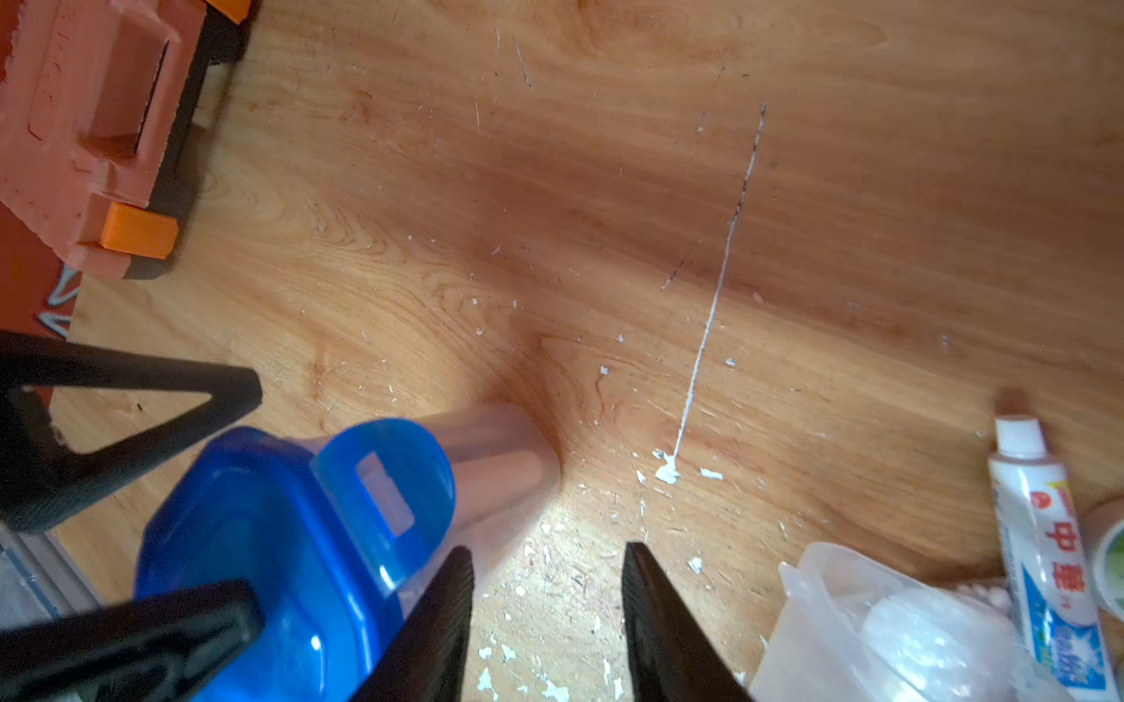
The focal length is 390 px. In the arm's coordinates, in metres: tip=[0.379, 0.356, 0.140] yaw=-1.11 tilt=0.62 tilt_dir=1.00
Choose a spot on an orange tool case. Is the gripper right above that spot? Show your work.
Orange tool case: pixel (103, 64)
Going straight down, the gripper lands at: (631, 459)
Offset right in the image ≈ -0.370 m
Offset up in the image ≈ 0.248 m
Image right, in the arm's axes = (cos(yaw), sin(yaw)) = (cos(-1.11), sin(-1.11)) = (0.445, -0.896)
Image up, in the arm's axes = (-sin(yaw), cos(yaw)) = (0.896, 0.445)
Move = offset right · image right + offset up · image up = -0.370 · (0.445, -0.896) + 0.248 · (0.896, 0.445) = (0.058, 0.442) m
New position = tip + move = (0.379, 0.356) + (0.058, 0.442) = (0.437, 0.798) m
Length of the move = √(0.058² + 0.442²) = 0.446 m
Lined up (within 0.02 m)? 0.446 ≥ 0.02, so no
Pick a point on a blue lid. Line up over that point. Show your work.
Blue lid: pixel (322, 583)
Going straight down, the gripper lands at: (631, 459)
Offset right in the image ≈ -0.056 m
Offset up in the image ≈ -0.007 m
Image right, in the arm's axes = (cos(yaw), sin(yaw)) = (cos(-1.11), sin(-1.11)) = (0.445, -0.896)
Image up, in the arm's axes = (-sin(yaw), cos(yaw)) = (0.896, 0.445)
Move = offset right · image right + offset up · image up = -0.056 · (0.445, -0.896) + (-0.007) · (0.896, 0.445) = (-0.031, 0.047) m
New position = tip + move = (0.379, 0.356) + (-0.031, 0.047) = (0.348, 0.403) m
Length of the move = √((-0.031)² + 0.047²) = 0.056 m
Lined up before the move (within 0.02 m)? 0.056 ≥ 0.02, so no
